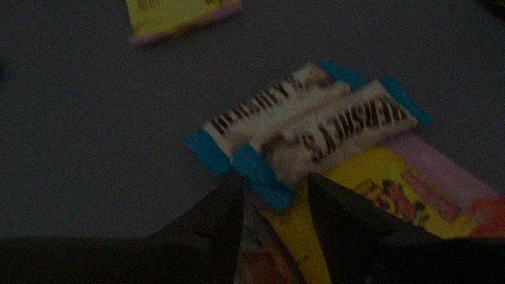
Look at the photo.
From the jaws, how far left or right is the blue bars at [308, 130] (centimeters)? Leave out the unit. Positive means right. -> +1.4
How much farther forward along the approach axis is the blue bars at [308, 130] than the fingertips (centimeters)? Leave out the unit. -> 1.3
